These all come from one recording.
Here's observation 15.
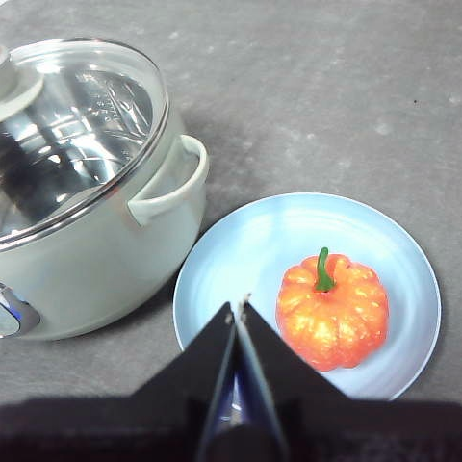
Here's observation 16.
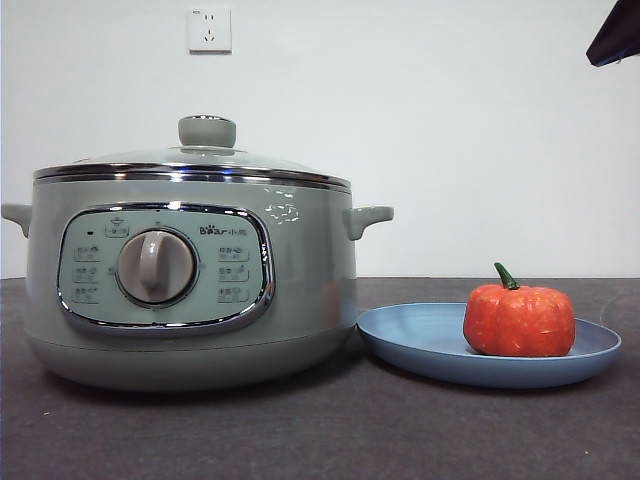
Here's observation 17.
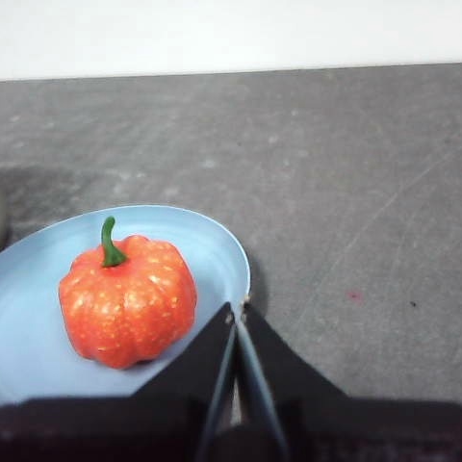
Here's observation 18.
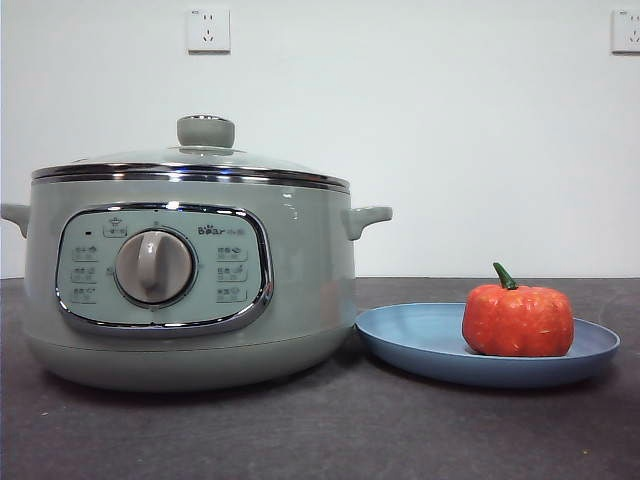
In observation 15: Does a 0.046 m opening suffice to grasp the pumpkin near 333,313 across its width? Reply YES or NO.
NO.
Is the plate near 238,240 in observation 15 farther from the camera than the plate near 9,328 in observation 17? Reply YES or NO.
YES.
